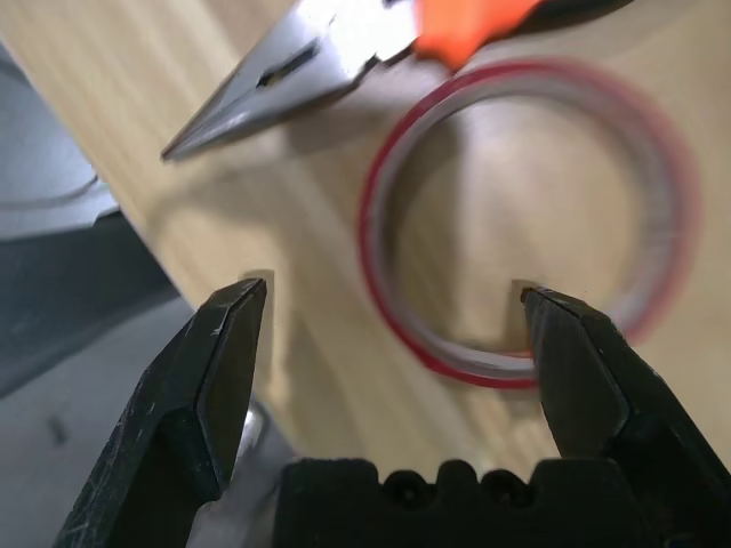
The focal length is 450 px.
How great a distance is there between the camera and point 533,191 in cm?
12.6

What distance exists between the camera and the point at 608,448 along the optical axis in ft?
0.263

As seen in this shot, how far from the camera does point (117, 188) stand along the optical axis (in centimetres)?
13.3

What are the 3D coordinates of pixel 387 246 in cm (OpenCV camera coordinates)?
(0.9, -0.8, 13.4)

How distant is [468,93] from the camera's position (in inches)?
4.78

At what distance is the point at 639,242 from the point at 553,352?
48mm

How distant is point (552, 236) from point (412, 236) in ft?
0.130

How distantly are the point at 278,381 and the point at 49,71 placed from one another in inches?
4.36

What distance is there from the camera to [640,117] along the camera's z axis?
0.120 meters

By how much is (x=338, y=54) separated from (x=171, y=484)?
4.13 inches

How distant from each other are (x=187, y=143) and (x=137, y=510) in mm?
95

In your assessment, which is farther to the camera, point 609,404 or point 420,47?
point 420,47

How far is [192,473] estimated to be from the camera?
0.083 m

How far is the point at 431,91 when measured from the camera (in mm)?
124

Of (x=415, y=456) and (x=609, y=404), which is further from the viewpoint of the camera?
(x=415, y=456)

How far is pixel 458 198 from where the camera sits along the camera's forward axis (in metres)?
0.128

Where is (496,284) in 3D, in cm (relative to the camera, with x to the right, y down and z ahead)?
(4.0, 0.3, 13.2)

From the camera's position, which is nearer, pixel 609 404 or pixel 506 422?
pixel 609 404

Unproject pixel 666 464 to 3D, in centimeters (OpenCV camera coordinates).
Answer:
(4.9, 3.0, 7.1)

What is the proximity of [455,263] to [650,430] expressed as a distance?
68mm

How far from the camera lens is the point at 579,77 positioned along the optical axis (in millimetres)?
119
